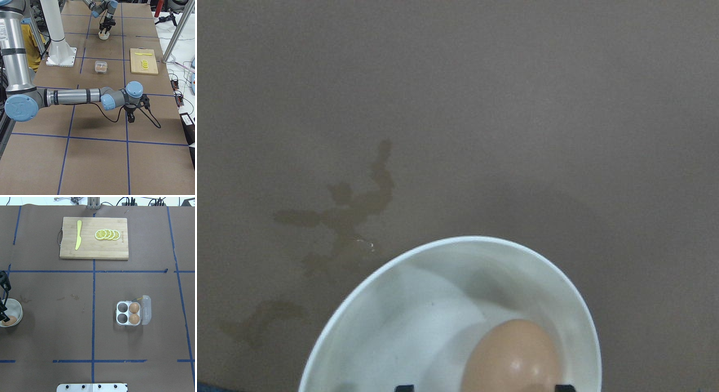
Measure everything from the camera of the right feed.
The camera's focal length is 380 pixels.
The egg at [510, 359] lies at roughly 162 mm from the camera.
The z-distance from the camera to the spot at [338, 175] is 168 mm.
Comparing how far the spot at [644, 116] and the spot at [449, 200] are from the camera, the farther is the spot at [644, 116].
Of the spot at [489, 208] and the spot at [257, 307], the one sitting further away is the spot at [489, 208].
As the crow flies, the egg at [510, 359] to the spot at [225, 36] is 178 mm.
The camera's distance to the spot at [337, 238] comes out to 168 mm.
Seen from the camera, the spot at [225, 36] lies at a depth of 153 mm.
